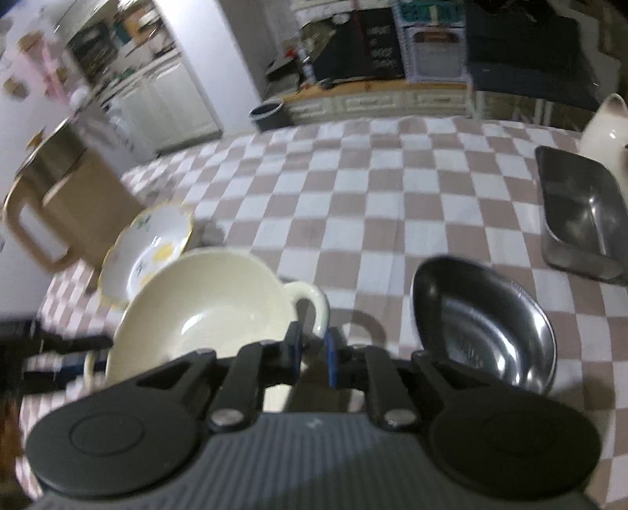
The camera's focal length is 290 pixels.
**Question:** Could you figure out which of point (447,224) and point (446,73) is farther away? Tell me briefly.
**Answer:** point (446,73)

**Question:** Could you figure out which of point (238,90) and point (491,186) is farther away? Tell me briefly.
**Answer:** point (238,90)

**Question:** Could you figure out which of point (323,251) and point (149,272) is farther away? Tell me briefly.
**Answer:** point (149,272)

**Question:** What is the depth value of point (303,240)? (in centimetres) Answer in a sentence.
**Answer:** The camera is 28.2 cm from point (303,240).

